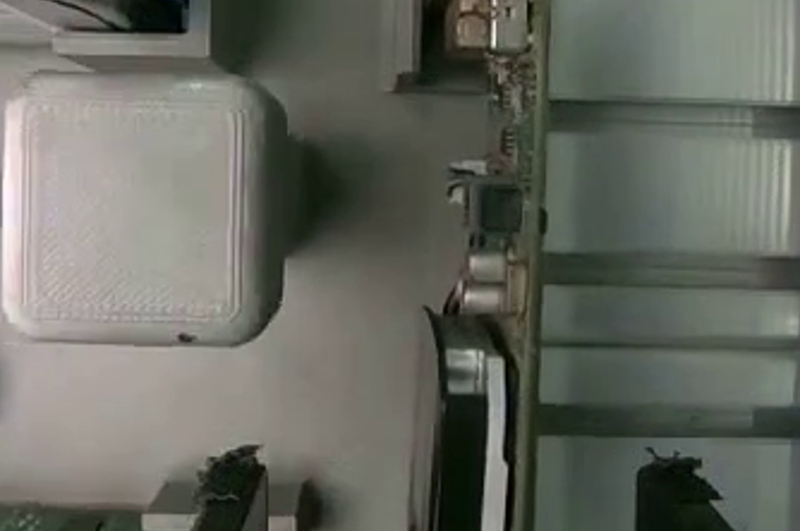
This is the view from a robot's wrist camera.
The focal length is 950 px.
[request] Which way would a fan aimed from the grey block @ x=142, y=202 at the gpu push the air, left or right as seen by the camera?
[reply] Right.
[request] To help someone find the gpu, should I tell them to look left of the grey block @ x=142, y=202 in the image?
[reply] No.
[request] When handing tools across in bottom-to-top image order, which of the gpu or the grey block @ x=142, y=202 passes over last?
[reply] The grey block.
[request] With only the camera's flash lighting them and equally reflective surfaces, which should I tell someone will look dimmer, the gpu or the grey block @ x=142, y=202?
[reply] The gpu.
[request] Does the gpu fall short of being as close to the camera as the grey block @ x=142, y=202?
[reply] Yes.
